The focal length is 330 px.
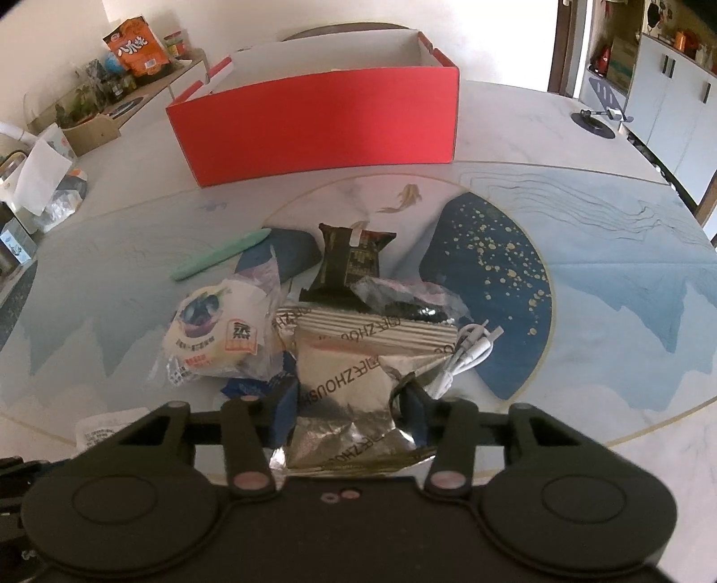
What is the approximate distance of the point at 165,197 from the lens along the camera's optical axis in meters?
0.34

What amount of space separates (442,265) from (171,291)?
0.726 ft

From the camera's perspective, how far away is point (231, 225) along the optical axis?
0.952ft

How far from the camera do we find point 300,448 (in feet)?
0.42

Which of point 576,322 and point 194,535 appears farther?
point 576,322

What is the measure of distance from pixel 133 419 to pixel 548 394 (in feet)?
0.89

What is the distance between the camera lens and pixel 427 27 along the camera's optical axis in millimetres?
814

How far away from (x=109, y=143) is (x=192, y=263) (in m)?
0.59

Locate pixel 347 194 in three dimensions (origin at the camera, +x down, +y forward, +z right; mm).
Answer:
(-103, 296, -5)

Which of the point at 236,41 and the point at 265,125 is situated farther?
the point at 236,41

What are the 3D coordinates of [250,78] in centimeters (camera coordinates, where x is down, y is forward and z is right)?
(-33.8, 39.2, -15.1)

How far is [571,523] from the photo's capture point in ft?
0.13

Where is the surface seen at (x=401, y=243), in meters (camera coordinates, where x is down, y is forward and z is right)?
(-0.050, 0.255, 0.039)

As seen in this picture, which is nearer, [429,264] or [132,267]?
[429,264]

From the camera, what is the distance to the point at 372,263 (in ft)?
0.70

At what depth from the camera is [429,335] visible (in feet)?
0.48

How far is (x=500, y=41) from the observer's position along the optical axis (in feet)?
2.68

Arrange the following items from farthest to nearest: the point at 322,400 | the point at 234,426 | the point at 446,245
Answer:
1. the point at 446,245
2. the point at 322,400
3. the point at 234,426

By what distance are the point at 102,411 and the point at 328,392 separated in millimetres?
197

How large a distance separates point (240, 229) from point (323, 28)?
996mm

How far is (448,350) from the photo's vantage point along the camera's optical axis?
14.4cm

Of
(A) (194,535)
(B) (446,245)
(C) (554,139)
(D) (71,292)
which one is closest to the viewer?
(A) (194,535)

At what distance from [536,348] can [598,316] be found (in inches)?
2.62
